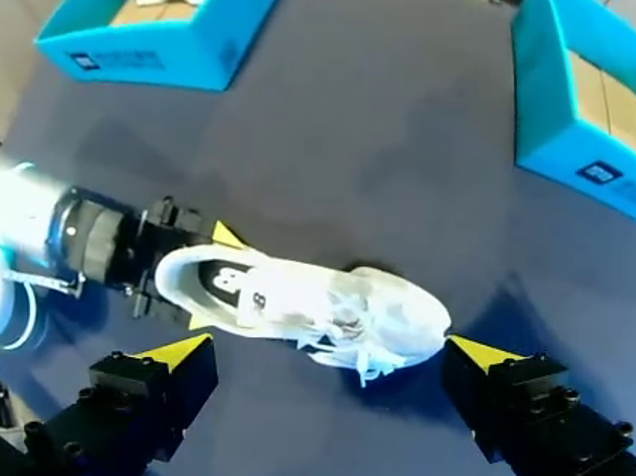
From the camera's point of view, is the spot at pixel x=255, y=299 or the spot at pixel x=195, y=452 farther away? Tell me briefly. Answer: The spot at pixel x=195, y=452, it's more distant.
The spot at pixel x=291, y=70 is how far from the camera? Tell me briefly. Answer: The depth is 39 cm.
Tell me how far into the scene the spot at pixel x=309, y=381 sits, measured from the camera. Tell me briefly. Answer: About 34 cm from the camera.
